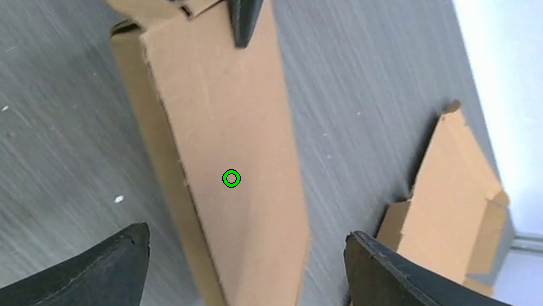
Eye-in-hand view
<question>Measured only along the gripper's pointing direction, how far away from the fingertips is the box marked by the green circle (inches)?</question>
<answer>Approximately 1.2 inches.</answer>
